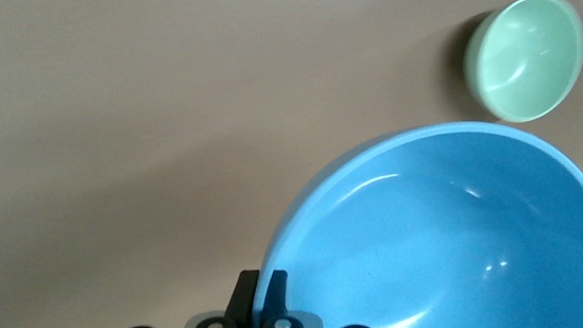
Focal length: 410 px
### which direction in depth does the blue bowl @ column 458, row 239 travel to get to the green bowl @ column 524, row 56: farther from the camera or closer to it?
Farther

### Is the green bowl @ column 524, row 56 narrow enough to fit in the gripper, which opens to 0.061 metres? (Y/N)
N

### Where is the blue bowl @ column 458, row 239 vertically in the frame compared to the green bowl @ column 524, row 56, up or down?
Down

